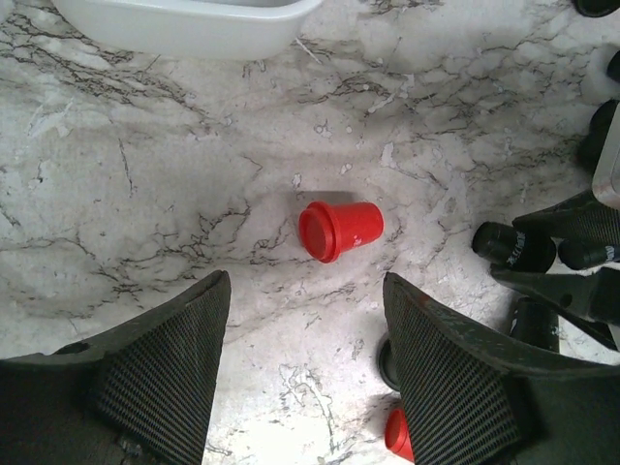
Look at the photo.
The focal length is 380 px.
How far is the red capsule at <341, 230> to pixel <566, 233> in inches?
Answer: about 5.8 inches
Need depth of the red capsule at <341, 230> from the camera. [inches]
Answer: about 8.2 inches
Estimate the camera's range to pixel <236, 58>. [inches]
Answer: about 8.9 inches
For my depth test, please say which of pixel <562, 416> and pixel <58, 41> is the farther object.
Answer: pixel <58, 41>
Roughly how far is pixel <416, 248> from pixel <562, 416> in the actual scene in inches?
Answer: about 8.4 inches
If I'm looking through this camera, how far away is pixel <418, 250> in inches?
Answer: about 10.1 inches
